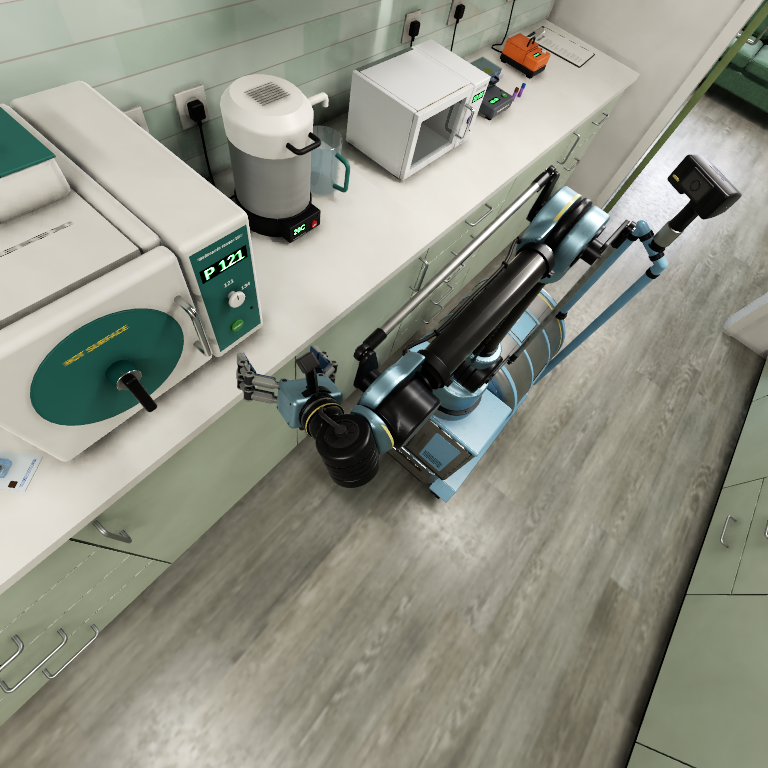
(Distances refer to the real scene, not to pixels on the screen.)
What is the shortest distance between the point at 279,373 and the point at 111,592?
800mm

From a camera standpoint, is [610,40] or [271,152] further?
[610,40]

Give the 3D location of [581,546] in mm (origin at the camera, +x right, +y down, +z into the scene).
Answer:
(886, 729, 1817)

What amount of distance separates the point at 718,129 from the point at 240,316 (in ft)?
17.505

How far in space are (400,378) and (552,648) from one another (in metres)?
1.618

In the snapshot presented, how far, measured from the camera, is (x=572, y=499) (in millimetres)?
1914

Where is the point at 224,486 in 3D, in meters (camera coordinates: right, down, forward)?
(-0.515, 0.331, 1.309)

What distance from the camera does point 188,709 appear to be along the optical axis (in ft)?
4.358

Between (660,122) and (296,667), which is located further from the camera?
(660,122)

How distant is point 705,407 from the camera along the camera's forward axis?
7.622 ft

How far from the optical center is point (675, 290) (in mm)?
2752

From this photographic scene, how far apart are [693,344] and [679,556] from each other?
136.6 centimetres

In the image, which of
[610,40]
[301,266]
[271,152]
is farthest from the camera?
[610,40]

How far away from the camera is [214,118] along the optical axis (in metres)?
1.089

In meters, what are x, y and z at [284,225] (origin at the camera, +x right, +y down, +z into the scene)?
(-0.268, -0.426, 1.089)

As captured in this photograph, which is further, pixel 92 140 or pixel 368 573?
pixel 368 573

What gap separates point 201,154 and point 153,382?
727mm

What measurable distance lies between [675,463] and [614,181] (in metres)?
1.710

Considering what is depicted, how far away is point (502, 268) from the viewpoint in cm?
67.4

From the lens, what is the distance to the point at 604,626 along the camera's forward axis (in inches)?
66.12

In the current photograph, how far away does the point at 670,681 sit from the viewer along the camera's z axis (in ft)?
4.836

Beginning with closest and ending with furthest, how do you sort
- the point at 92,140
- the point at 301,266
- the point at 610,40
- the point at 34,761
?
1. the point at 92,140
2. the point at 301,266
3. the point at 34,761
4. the point at 610,40

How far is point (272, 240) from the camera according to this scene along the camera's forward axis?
44.44 inches
